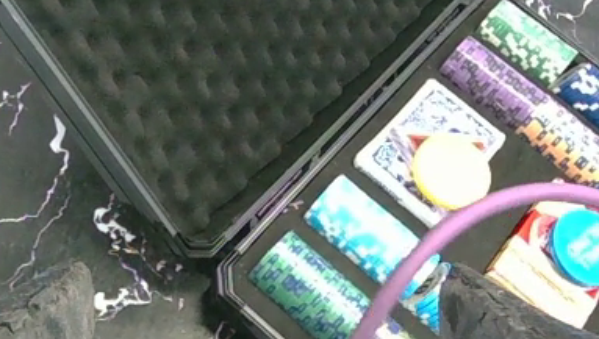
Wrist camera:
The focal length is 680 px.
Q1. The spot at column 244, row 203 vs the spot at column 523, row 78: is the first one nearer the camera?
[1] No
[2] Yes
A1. [2] Yes

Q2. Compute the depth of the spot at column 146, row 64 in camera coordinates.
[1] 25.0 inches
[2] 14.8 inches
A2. [2] 14.8 inches

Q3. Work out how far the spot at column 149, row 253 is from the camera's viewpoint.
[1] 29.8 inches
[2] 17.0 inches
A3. [2] 17.0 inches

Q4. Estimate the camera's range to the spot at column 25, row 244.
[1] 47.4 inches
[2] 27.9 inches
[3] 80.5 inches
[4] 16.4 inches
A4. [4] 16.4 inches

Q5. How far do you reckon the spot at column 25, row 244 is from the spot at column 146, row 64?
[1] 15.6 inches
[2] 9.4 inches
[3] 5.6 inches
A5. [3] 5.6 inches

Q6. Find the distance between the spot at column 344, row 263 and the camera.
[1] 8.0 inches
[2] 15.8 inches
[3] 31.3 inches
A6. [2] 15.8 inches

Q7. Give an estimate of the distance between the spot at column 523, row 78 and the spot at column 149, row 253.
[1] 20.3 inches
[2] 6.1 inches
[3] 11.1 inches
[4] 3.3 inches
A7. [3] 11.1 inches

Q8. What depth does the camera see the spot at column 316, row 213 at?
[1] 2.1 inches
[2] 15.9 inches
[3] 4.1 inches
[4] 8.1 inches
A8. [2] 15.9 inches

